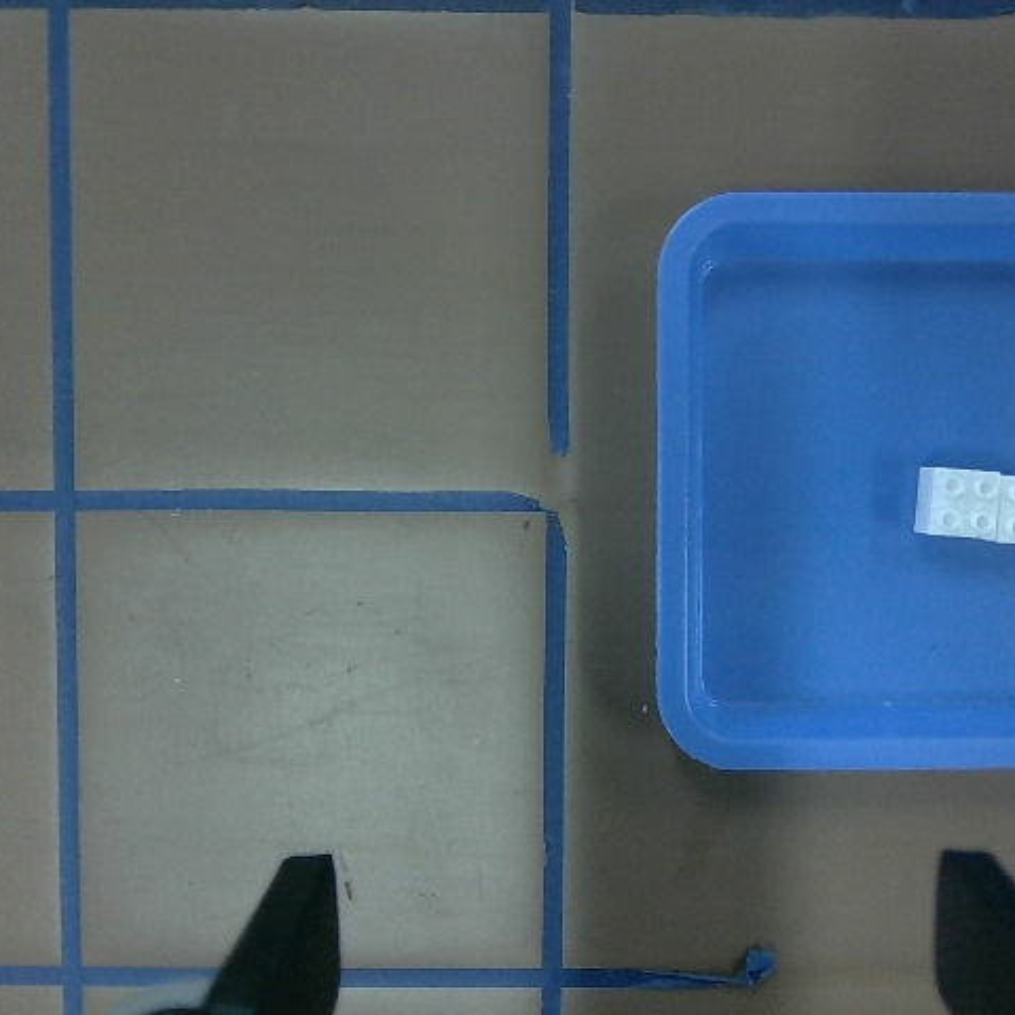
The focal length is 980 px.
Is the block located at 956,497 less than 3 inches in width? Format: JSON Answer: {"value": true}
Vertically in the image, from the blue tray located at 859,339 to the block located at 956,497: up or down? Format: JSON Answer: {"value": "down"}
To be centred horizontally in the shot, must the blue tray located at 859,339 move to the right or to the left? Format: JSON Answer: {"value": "left"}
